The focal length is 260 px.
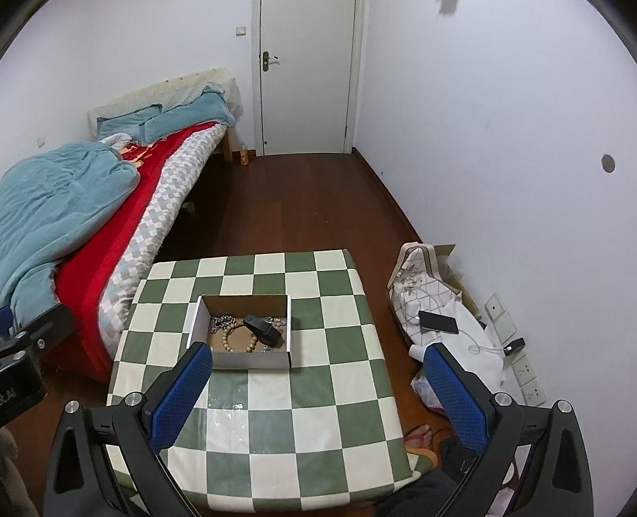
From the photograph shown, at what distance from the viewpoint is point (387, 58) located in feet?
4.22

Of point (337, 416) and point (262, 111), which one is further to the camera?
point (262, 111)

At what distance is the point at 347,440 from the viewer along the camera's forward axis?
1.092ft

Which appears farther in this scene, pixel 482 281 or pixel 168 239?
pixel 168 239

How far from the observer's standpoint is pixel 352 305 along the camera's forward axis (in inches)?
21.14

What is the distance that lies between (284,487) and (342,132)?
8.201ft

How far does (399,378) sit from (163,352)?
0.78 metres

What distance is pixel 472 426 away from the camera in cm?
6.0

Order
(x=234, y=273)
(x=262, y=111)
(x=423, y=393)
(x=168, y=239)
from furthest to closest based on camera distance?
1. (x=262, y=111)
2. (x=168, y=239)
3. (x=423, y=393)
4. (x=234, y=273)

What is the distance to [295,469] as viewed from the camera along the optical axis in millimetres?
292

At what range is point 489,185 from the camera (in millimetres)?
734

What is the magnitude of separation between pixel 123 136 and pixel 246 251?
4.876 ft

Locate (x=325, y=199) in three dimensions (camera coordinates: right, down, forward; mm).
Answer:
(45, -400, 1705)

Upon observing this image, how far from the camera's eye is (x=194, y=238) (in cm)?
135.6

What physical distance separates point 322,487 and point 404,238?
4.446 feet

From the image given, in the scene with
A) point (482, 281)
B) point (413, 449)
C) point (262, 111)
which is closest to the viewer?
point (413, 449)

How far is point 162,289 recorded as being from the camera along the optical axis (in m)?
0.54

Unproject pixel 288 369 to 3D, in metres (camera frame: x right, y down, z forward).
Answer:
(-0.054, 0.199, 0.425)

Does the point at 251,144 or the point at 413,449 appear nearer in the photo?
the point at 413,449

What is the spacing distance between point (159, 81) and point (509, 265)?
8.846 feet

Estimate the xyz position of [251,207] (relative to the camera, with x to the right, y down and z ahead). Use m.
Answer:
(-0.438, -0.338, 1.606)

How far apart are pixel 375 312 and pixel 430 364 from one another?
995mm

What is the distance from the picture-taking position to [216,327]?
0.47 meters
